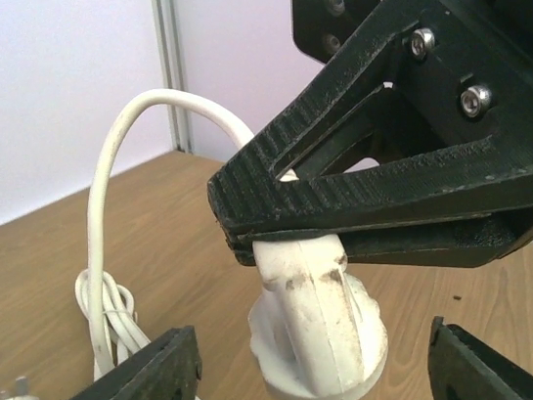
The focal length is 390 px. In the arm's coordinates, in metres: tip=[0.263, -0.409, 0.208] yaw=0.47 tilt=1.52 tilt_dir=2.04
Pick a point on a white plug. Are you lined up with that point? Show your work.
White plug: pixel (318, 336)
Spot straight below the gripper: (314, 351)
Gap right in the image ≈ 0.000 m
Gap up in the image ≈ -0.010 m (as if seen from straight overhead; perspective puts the point's pixel above the landing spot)
Image right, in the arm's axes = (cos(yaw), sin(yaw)) = (cos(0.47), sin(0.47)) = (0.892, 0.453)
Image up, in the arm's axes = (-sin(yaw), cos(yaw)) = (-0.453, 0.892)
Move = gap right × image right + gap up × image up = 0.000 × (0.892, 0.453) + (-0.010) × (-0.453, 0.892) = (0.005, -0.009) m
New position = tip + move = (0.263, -0.409) + (0.005, -0.009) = (0.268, -0.418) m
Distance to move = √(0.005² + (-0.009)²) = 0.010 m
Lined up (within 0.02 m)? 0.010 < 0.02, so yes
